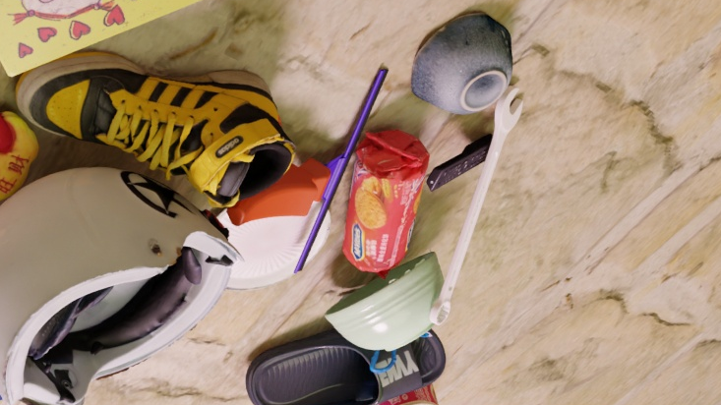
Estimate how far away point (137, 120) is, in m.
0.72
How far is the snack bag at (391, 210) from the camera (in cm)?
96.9
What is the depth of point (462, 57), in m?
0.86
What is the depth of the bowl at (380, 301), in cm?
105.8
